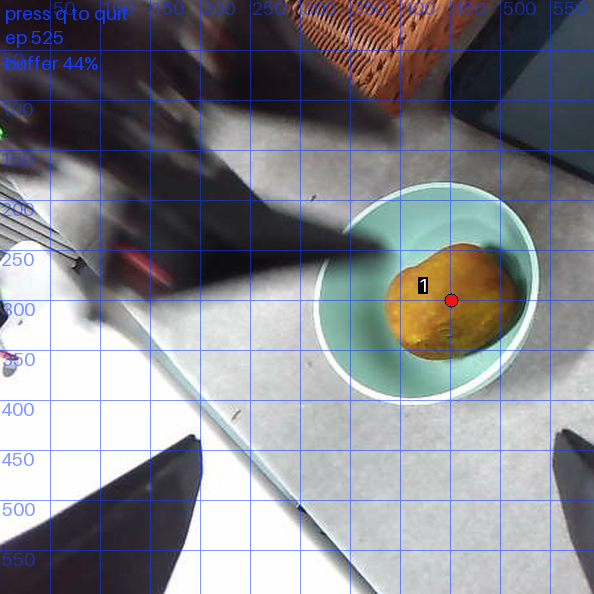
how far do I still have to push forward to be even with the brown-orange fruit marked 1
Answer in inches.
7.1 in
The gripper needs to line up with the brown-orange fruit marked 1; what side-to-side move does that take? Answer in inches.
1.5 in right
